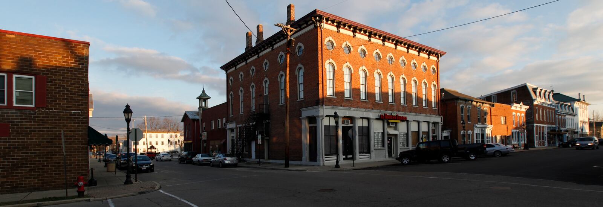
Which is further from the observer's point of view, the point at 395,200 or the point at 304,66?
the point at 304,66

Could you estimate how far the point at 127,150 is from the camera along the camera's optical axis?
17.6m

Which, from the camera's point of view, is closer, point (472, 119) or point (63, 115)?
point (63, 115)

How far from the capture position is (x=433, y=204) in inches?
371

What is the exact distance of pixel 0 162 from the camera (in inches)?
568

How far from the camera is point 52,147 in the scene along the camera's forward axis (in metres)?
15.4

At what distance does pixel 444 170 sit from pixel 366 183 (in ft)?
22.3

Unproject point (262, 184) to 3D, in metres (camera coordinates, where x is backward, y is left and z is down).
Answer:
(-15.46, 1.65, 3.39)

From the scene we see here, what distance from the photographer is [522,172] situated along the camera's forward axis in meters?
17.4

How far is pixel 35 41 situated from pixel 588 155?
3861 centimetres

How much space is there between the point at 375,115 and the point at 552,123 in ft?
187

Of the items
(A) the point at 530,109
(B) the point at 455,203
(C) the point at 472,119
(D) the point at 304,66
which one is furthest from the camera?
(A) the point at 530,109

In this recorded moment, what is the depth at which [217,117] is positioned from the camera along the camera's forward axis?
163 feet

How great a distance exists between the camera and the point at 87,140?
16359 millimetres

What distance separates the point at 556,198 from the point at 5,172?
18967 millimetres

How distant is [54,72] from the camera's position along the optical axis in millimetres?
15703

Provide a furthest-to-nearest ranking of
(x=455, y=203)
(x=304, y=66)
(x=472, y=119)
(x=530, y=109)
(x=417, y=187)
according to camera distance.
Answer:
(x=530, y=109) → (x=472, y=119) → (x=304, y=66) → (x=417, y=187) → (x=455, y=203)

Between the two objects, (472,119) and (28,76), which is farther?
(472,119)

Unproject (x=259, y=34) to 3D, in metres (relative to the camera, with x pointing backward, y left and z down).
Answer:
(-37.56, 4.28, -7.00)

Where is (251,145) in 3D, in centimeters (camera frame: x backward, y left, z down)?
(-3728, 501, 425)

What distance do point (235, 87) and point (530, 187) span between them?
108 ft

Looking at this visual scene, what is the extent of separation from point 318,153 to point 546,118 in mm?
59233

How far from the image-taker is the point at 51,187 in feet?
50.1
